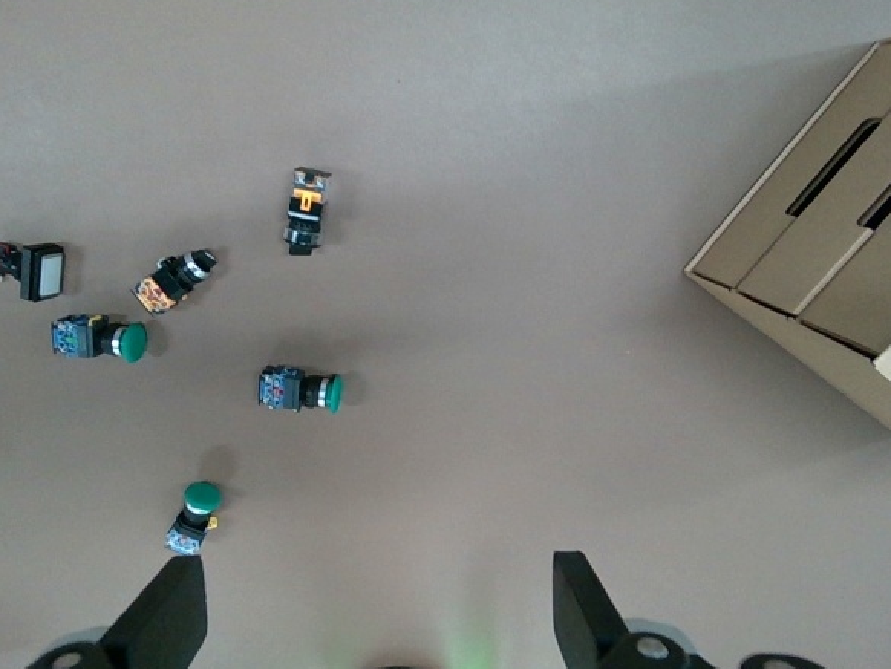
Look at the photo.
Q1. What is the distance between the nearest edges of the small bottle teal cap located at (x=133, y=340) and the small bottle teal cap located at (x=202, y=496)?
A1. about 14.8cm

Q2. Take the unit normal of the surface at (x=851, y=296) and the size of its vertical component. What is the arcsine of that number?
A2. about 1 deg

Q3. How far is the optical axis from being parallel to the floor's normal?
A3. about 18 deg

